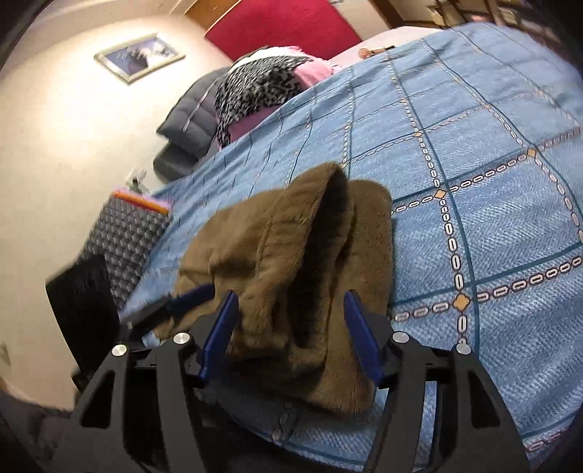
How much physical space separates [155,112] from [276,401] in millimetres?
2070

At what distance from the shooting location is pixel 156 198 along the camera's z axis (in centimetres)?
107.1

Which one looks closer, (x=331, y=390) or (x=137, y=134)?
(x=331, y=390)

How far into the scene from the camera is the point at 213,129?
1.57 metres

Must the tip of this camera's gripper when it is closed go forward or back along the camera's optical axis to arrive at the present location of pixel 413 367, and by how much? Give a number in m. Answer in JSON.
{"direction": "back", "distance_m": 0.072}

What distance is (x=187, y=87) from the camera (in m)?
1.78

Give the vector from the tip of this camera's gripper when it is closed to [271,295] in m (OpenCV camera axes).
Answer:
(-0.012, -0.003, 0.003)

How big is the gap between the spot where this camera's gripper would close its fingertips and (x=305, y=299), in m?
0.02

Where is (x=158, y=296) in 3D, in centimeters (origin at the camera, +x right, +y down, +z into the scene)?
(-36.7, 16.1, 54.0)

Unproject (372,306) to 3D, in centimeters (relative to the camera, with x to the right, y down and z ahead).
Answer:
(5.8, 4.7, 14.4)

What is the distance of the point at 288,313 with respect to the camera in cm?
14.4

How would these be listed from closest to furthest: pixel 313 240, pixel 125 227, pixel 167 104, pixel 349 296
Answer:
pixel 349 296
pixel 313 240
pixel 125 227
pixel 167 104

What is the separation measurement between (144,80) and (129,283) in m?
1.93

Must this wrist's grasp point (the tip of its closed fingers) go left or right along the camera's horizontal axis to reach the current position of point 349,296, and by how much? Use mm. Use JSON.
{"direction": "right", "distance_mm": 30}

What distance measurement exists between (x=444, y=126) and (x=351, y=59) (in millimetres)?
1751

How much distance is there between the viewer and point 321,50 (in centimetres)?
230.0

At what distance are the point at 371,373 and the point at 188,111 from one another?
6.078 ft

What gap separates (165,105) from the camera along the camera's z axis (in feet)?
4.97

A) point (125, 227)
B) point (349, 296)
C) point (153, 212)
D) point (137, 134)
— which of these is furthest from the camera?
point (137, 134)

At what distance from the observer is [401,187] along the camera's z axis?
240mm

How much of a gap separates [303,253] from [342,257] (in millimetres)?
35

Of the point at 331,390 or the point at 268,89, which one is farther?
the point at 268,89

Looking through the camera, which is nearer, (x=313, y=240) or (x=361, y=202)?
(x=313, y=240)

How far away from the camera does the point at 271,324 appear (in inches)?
5.06

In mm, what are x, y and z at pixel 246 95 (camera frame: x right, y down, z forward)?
(-229, -757, 996)

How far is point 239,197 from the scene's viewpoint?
547 mm

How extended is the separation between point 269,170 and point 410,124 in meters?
0.34
